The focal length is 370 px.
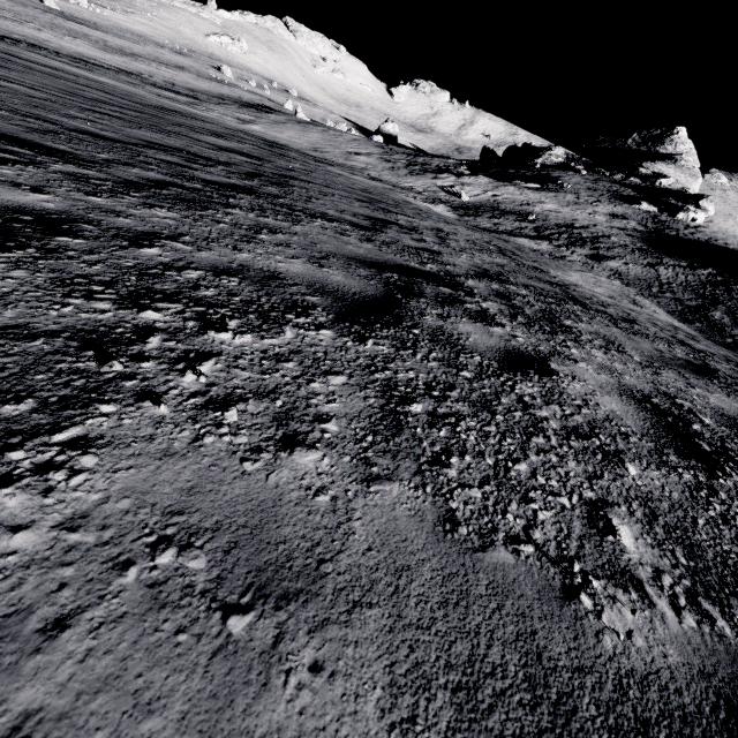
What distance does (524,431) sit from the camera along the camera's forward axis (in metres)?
1.73

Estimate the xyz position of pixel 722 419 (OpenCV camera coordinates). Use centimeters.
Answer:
(292, 41, 305)

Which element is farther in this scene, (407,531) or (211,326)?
(211,326)

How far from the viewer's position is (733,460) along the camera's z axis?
229cm

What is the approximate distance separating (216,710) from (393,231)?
7.16 m

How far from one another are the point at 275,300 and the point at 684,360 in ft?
18.6

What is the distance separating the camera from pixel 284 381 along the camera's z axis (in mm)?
1451

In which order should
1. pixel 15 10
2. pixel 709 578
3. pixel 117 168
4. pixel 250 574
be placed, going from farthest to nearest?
pixel 15 10
pixel 117 168
pixel 709 578
pixel 250 574

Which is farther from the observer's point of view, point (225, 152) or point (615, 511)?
point (225, 152)

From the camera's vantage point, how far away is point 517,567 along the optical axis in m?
1.01

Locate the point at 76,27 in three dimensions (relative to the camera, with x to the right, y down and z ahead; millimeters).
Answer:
(-34213, -40016, 43188)

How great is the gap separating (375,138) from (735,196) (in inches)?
2027

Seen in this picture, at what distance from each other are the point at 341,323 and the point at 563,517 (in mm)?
1445

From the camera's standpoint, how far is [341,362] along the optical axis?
1740mm

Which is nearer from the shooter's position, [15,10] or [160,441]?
[160,441]

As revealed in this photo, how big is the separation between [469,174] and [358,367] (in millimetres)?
35412

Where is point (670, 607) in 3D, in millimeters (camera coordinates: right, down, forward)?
(874, 690, 1069)

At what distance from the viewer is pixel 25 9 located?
39688 mm

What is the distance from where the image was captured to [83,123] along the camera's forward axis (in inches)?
240

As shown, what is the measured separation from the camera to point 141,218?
2.67 m

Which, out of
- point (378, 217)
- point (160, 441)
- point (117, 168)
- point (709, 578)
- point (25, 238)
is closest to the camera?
point (160, 441)

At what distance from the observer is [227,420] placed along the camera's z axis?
1160 millimetres

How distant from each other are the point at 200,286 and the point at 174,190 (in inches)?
103
